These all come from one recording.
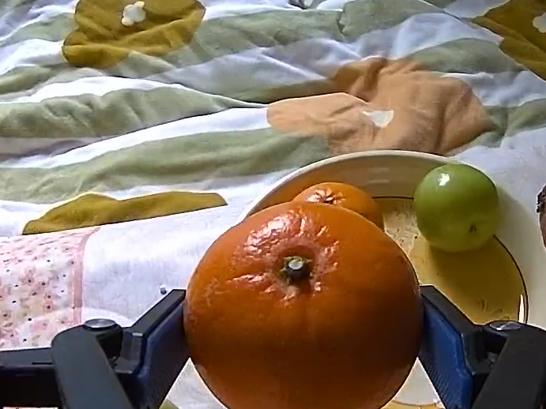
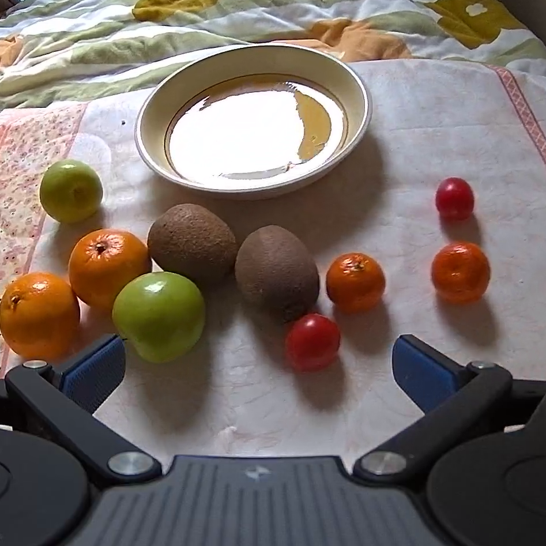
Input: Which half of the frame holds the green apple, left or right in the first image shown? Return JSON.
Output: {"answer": "right"}
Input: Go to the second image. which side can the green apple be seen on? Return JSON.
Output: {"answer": "left"}
